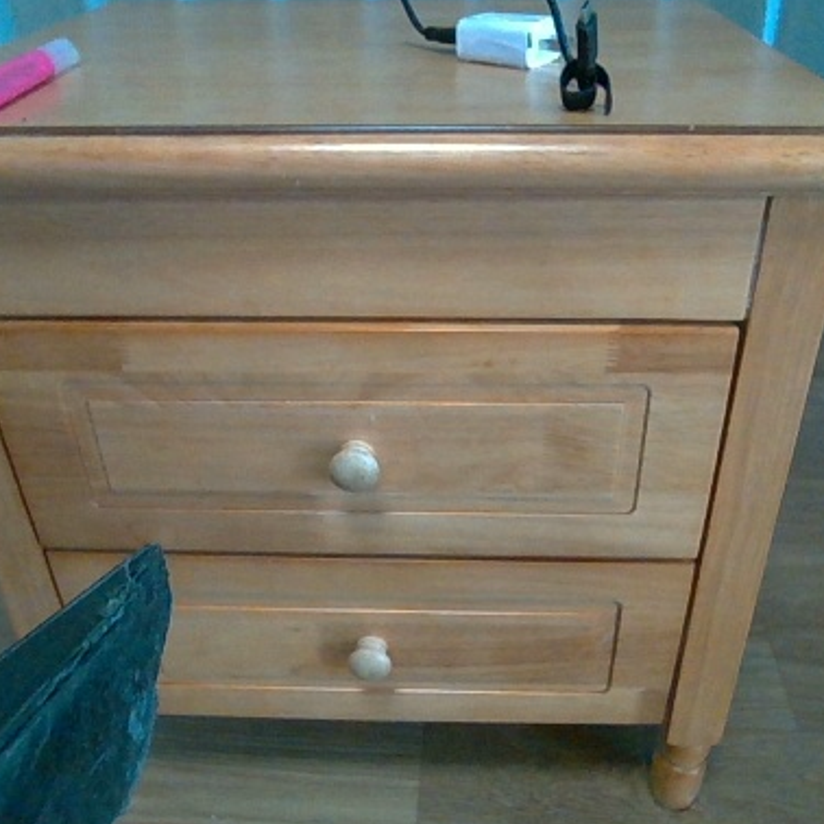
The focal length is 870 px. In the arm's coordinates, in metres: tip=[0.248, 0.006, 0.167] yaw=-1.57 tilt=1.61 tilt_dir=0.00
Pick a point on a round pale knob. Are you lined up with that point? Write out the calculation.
Round pale knob: pixel (356, 467)
Where the gripper would land if lowered straight down: below the picture
Offset right in the picture ≈ -0.055 m
Offset up in the picture ≈ 0.279 m
Picture right, in the arm's axes = (cos(yaw), sin(yaw)) = (cos(-1.57), sin(-1.57)) = (0.001, -1.000)
Picture up, in the arm's axes = (-sin(yaw), cos(yaw)) = (1.000, 0.001)
Move = offset right * picture right + offset up * picture up = -0.055 * (0.001, -1.000) + 0.279 * (1.000, 0.001) = (0.279, 0.055) m
New position = tip + move = (0.248, 0.006) + (0.279, 0.055) = (0.527, 0.061) m
Length of the move = sqrt(0.279^2 + 0.055^2) = 0.284 m
Lined up (within 0.02 m)? 0.284 >= 0.02, so no
